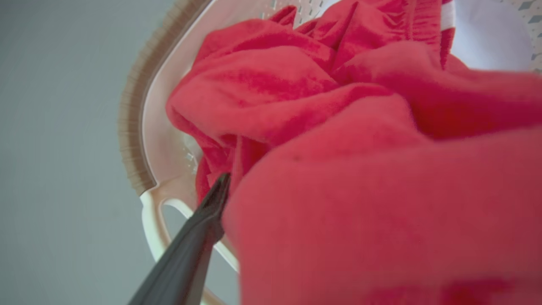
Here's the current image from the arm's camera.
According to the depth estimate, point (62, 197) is 31 centimeters from the camera.
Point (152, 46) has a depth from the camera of 12 centimeters.
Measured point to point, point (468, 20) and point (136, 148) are 28 centimeters apart.
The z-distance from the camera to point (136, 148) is 12 centimeters.
